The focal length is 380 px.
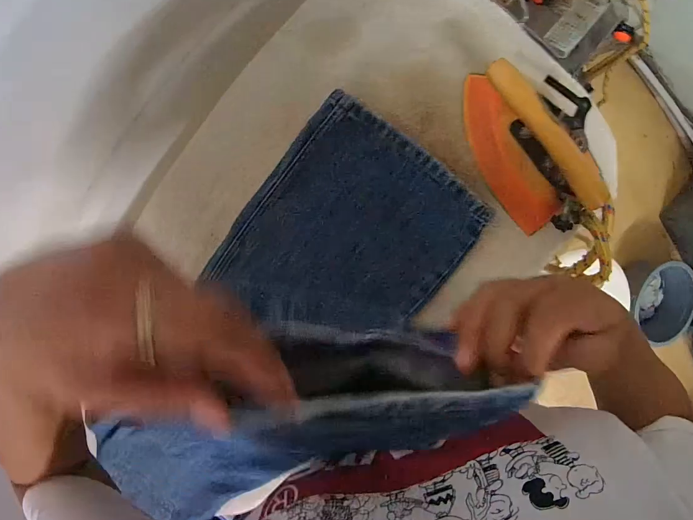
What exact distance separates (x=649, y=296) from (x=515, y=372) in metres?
1.337

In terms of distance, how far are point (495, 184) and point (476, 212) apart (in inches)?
1.81

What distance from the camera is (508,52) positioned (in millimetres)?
387

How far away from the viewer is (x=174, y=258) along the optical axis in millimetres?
500

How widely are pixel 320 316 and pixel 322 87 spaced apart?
0.935ft

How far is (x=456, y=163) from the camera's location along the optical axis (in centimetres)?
42.8

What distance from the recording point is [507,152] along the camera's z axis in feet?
1.284

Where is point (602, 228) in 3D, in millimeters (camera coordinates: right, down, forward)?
(260, -28, 325)

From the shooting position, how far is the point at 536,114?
29.8cm

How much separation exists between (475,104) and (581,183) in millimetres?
163

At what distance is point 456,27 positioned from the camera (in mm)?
395

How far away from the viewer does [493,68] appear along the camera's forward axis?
300 millimetres

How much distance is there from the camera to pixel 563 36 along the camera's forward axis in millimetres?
382

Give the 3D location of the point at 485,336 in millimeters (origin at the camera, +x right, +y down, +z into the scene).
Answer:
(73, 42, 191)

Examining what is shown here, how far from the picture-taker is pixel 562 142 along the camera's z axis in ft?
0.974

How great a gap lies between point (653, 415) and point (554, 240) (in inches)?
9.68

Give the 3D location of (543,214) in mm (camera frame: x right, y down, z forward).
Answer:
(230, -50, 401)

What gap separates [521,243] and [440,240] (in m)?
0.099
